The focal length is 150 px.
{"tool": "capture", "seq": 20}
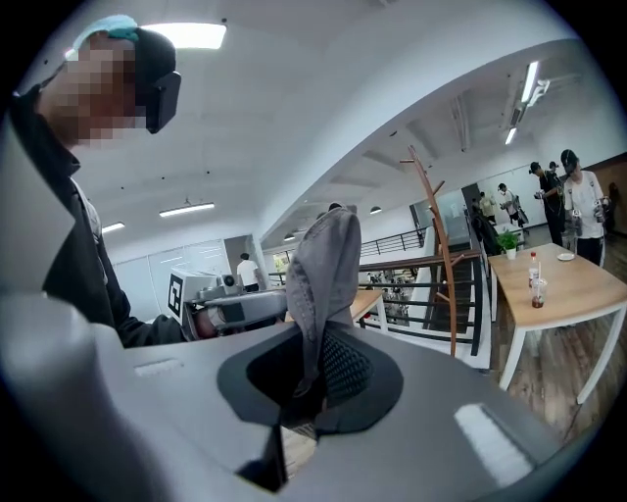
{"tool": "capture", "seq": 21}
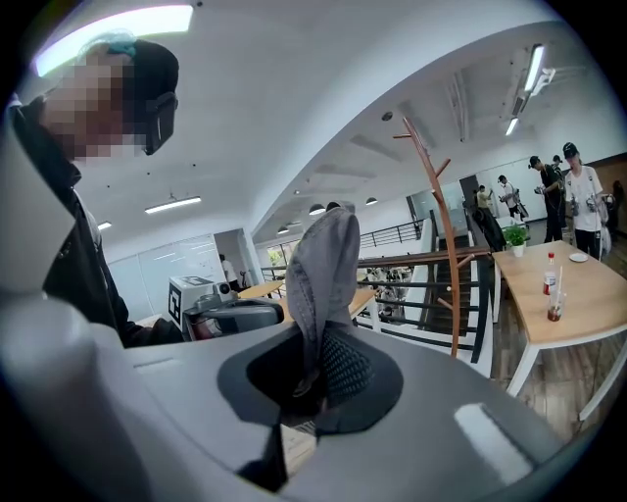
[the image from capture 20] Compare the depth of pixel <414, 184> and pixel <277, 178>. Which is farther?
pixel <414, 184>
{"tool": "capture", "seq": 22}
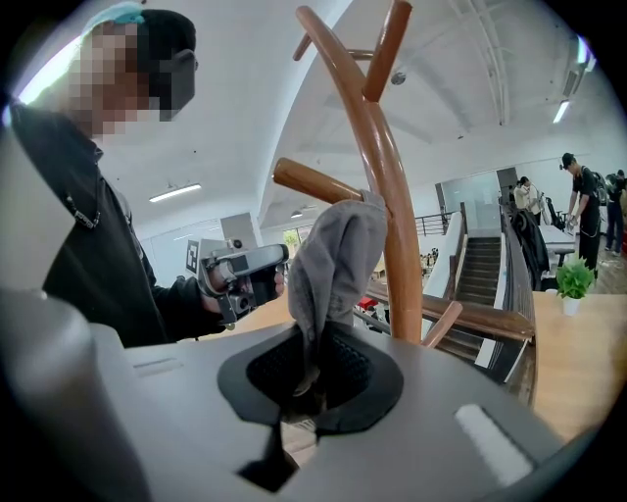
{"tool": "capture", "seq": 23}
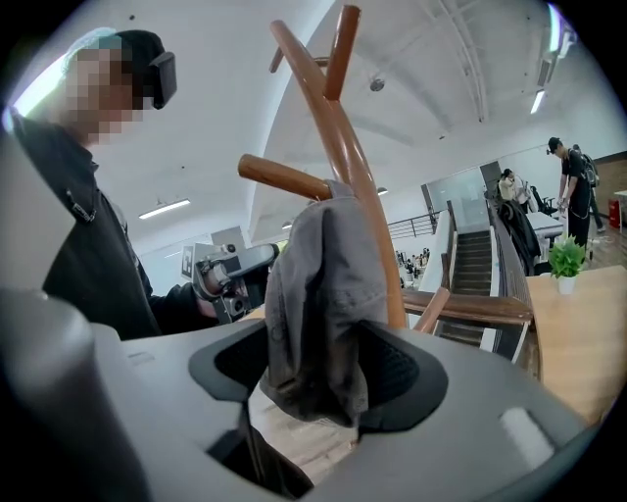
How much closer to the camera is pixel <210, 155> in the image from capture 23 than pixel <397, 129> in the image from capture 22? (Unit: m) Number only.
0.45
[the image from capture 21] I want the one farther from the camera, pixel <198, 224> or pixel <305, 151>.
pixel <198, 224>
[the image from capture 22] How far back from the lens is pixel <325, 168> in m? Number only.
4.03
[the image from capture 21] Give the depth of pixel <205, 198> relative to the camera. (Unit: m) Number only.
3.41
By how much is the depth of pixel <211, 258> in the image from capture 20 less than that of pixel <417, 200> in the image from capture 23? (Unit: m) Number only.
1.64
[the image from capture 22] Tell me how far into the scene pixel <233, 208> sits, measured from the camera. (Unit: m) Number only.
3.78
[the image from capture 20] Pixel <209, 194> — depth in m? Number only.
3.46
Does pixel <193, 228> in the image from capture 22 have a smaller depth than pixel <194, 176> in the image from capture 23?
nope
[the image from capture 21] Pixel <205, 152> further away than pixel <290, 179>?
yep
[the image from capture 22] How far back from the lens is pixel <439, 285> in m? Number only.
2.77
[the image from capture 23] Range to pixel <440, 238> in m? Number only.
3.22
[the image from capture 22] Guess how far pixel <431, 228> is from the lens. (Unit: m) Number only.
5.06
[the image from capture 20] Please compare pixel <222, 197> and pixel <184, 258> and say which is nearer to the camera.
pixel <184, 258>
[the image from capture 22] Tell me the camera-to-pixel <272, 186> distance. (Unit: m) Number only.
2.09
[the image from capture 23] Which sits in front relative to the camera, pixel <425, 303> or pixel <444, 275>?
pixel <425, 303>
